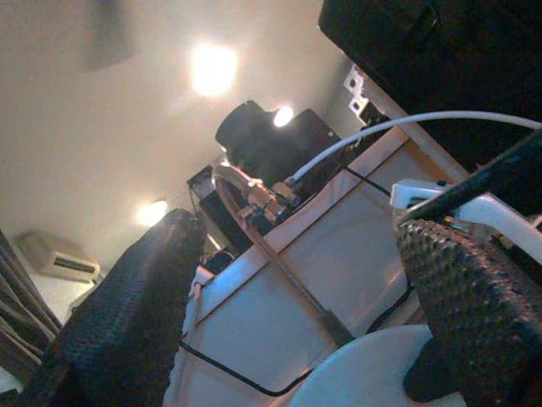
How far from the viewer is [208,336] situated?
52.7cm

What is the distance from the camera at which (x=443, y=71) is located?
45.2 cm

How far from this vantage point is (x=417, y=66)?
47.9cm

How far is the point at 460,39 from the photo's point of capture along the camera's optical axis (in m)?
0.412

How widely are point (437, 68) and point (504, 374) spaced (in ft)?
1.591

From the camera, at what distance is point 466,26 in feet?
1.312

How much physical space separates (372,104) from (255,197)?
372mm

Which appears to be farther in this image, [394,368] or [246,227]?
[246,227]

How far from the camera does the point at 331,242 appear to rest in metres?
0.605

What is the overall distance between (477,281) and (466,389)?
2.4 centimetres

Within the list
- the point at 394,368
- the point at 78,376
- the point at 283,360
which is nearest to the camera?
the point at 78,376

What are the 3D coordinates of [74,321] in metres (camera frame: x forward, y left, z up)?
(0.060, 0.036, -0.021)

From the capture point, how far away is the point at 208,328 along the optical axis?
1.742 feet

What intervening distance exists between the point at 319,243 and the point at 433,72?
31.9 centimetres

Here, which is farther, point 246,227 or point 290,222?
point 290,222

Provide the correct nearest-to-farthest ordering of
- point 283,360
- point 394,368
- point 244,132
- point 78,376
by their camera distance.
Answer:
point 78,376 < point 394,368 < point 283,360 < point 244,132

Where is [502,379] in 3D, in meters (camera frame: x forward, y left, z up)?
(0.062, -0.042, -0.032)

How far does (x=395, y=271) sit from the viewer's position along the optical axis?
60.3 centimetres

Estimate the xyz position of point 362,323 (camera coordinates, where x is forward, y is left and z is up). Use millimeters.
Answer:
(566, -147, -198)

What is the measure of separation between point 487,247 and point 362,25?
0.527 m

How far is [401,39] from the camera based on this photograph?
1.548 ft

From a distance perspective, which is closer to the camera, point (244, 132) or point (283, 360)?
point (283, 360)
